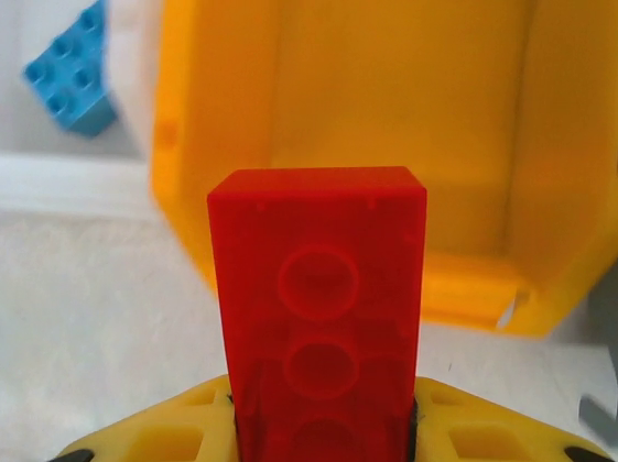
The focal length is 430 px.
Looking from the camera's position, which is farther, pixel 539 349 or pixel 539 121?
pixel 539 349

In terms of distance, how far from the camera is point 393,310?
0.066 m

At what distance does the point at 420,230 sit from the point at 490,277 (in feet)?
0.284

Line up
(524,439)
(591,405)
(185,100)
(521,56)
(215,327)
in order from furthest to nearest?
(215,327) → (521,56) → (591,405) → (185,100) → (524,439)

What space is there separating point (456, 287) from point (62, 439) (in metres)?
0.208

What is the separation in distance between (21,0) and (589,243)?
0.252 metres

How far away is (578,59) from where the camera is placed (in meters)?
0.117

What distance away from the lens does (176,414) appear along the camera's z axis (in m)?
0.073

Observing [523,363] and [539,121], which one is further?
[523,363]

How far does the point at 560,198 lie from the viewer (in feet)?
0.400

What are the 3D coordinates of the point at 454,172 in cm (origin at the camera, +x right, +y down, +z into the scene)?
(5.9, -2.4, 17.5)

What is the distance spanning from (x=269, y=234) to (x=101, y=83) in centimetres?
15.1

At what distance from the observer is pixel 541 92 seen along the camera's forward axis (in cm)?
14.3

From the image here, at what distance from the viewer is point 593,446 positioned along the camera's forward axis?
0.200 ft

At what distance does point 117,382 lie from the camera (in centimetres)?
20.9

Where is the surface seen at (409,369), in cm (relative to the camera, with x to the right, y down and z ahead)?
(1.6, 2.2, 6.9)

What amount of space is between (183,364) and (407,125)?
0.147 m

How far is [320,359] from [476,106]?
0.462ft

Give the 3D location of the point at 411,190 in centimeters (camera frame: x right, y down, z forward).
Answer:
(1.4, -0.6, 6.1)

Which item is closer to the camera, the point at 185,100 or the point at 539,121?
the point at 185,100

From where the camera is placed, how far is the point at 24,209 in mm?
175

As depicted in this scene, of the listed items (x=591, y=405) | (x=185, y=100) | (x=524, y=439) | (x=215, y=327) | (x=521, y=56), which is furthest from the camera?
(x=215, y=327)

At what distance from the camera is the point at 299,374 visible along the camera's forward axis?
70 millimetres
